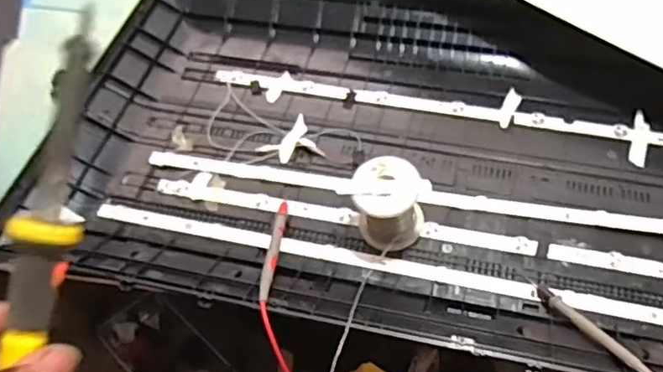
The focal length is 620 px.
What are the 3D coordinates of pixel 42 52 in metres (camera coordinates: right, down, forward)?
(-0.342, -0.157, 0.783)

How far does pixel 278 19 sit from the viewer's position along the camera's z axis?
2.499 feet

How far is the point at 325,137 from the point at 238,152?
0.09 m

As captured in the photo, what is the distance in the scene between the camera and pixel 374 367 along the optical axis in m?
0.66

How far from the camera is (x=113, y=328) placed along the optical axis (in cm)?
85.5

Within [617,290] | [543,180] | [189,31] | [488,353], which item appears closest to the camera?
[488,353]

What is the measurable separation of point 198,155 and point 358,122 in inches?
6.81

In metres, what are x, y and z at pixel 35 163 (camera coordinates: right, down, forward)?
(-0.293, -0.020, 0.646)

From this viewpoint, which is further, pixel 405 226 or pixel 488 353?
pixel 405 226

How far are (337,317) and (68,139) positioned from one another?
0.36m

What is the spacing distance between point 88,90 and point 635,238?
1.914 ft

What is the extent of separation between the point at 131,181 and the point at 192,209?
0.258 ft

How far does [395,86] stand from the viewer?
2.284 ft

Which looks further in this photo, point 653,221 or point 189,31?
point 189,31

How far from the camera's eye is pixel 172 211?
24.65 inches

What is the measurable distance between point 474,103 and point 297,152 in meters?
0.20

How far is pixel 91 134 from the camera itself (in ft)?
2.23

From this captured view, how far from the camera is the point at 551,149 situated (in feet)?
2.05

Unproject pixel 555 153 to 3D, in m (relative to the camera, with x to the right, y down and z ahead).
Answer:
(0.232, -0.033, 0.624)

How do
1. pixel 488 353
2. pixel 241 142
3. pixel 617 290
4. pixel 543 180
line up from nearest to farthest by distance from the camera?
1. pixel 488 353
2. pixel 617 290
3. pixel 543 180
4. pixel 241 142

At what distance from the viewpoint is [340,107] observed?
68.8cm

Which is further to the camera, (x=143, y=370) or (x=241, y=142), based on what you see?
(x=143, y=370)

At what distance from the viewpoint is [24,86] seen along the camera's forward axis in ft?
2.44
